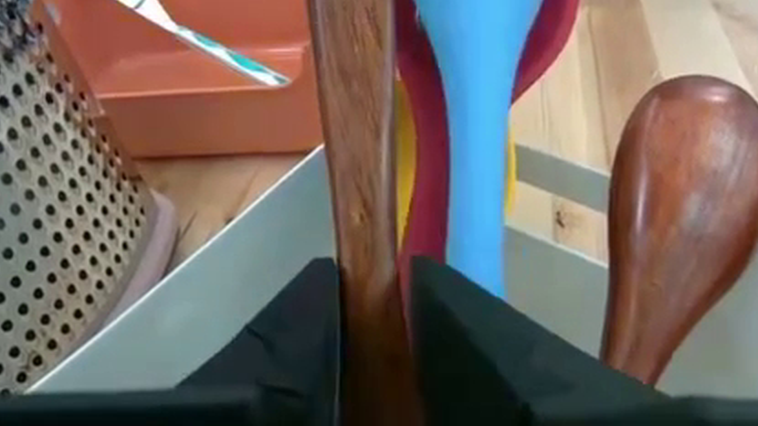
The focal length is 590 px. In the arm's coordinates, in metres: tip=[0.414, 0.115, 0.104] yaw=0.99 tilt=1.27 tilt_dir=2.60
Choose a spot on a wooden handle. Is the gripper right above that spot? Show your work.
Wooden handle: at (351, 121)
Spot straight below the gripper: (379, 284)
Error right in the image: about -0.002 m
Error up in the image: about 0.003 m
Image right, in the arm's axes = (cos(yaw), sin(yaw)) = (cos(0.99), sin(0.99)) = (0.549, 0.836)
Image up, in the arm's axes = (-sin(yaw), cos(yaw)) = (-0.836, 0.549)
Move = error right * image right + error up * image up = -0.002 * (0.549, 0.836) + 0.003 * (-0.836, 0.549) = (-0.004, 0.000) m
New position = tip + move = (0.414, 0.115) + (-0.004, 0.000) = (0.410, 0.115) m
Length of the move = sqrt((-0.004)^2 + 0.000^2) = 0.004 m
Lined up (within 0.02 m)? 0.004 < 0.02, so yes
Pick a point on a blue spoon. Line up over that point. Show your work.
Blue spoon: at (479, 48)
Spot straight below the gripper: (379, 284)
Error right in the image: about 0.026 m
Error up in the image: about 0.039 m
Image right, in the arm's axes = (cos(yaw), sin(yaw)) = (cos(0.99), sin(0.99)) = (0.549, 0.836)
Image up, in the arm's axes = (-sin(yaw), cos(yaw)) = (-0.836, 0.549)
Move = error right * image right + error up * image up = 0.026 * (0.549, 0.836) + 0.039 * (-0.836, 0.549) = (-0.018, 0.043) m
New position = tip + move = (0.414, 0.115) + (-0.018, 0.043) = (0.396, 0.158) m
Length of the move = sqrt((-0.018)^2 + 0.043^2) = 0.047 m
Lined up before moving (within 0.02 m)? 0.047 >= 0.02, so no
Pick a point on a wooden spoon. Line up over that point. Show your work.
Wooden spoon: at (684, 213)
Spot straight below the gripper: (379, 284)
Error right in the image: about 0.074 m
Error up in the image: about 0.032 m
Image right, in the arm's axes = (cos(yaw), sin(yaw)) = (cos(0.99), sin(0.99)) = (0.549, 0.836)
Image up, in the arm's axes = (-sin(yaw), cos(yaw)) = (-0.836, 0.549)
Move = error right * image right + error up * image up = 0.074 * (0.549, 0.836) + 0.032 * (-0.836, 0.549) = (0.014, 0.079) m
New position = tip + move = (0.414, 0.115) + (0.014, 0.079) = (0.428, 0.194) m
Length of the move = sqrt(0.014^2 + 0.079^2) = 0.080 m
Lined up before moving (within 0.02 m)? 0.080 >= 0.02, so no
